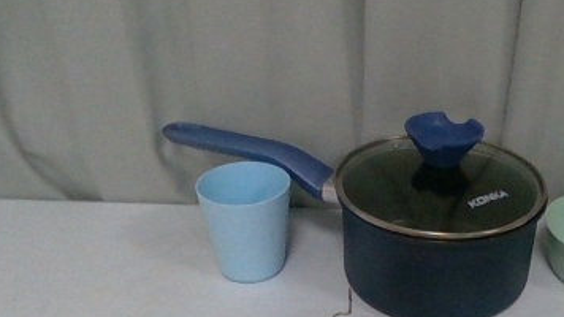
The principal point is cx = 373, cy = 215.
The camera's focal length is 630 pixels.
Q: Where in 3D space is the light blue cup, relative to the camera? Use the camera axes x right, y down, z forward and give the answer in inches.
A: [-4.3, 1.0, 20.4]
